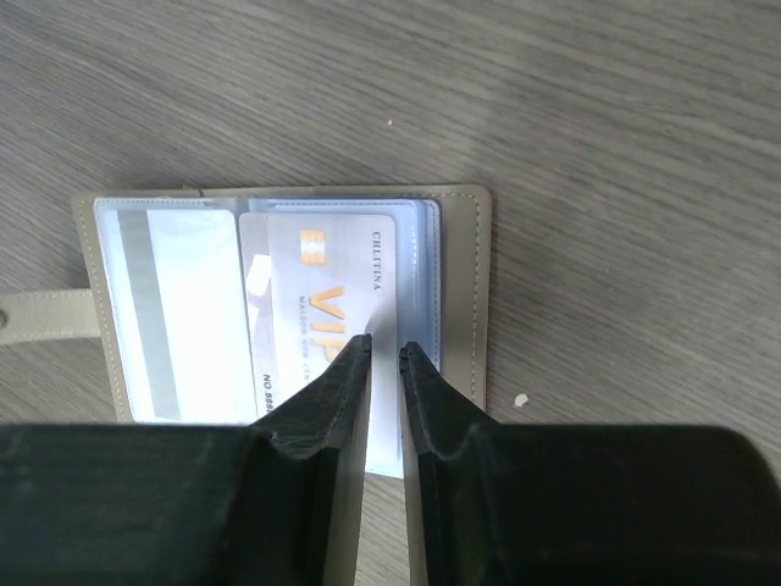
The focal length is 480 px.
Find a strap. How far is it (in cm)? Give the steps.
Location: (53, 314)
Opposite edges: (46, 292), (50, 338)
Span in pixels = √((50 - 46)² + (338 - 292)²) = 46 px
Actual span ≈ 2.0 cm
Distance = focal length · actual span / span in pixels = 480 · 2.0 / 46 = 20.9 cm
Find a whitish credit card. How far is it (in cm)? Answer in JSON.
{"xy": [319, 269], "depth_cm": 15.3}
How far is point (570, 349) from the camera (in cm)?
14.2
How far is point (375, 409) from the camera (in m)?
0.16
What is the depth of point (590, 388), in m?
0.14
